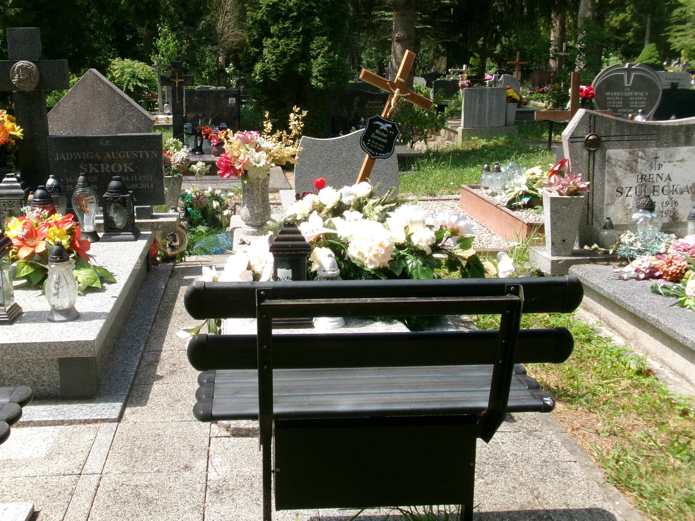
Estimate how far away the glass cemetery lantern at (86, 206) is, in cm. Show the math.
Edge pixels: (83, 172), (86, 239)
Real size: about 42.5 cm
Size in the image = sqrt((86 - 83)^2 + (239 - 172)^2) = 67 px
Focal length: about 730 px
Distance from the camera = focal length * real size / size in the image = 730 * 42.5 / 67 = 463.1 cm
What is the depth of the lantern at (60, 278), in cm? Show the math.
Edge pixels: (57, 244), (63, 321)
Real size: about 33.5 cm
Size in the image = sqrt((63 - 57)^2 + (321 - 244)^2) = 77 px
Distance from the camera = focal length * real size / size in the image = 730 * 33.5 / 77 = 317.6 cm
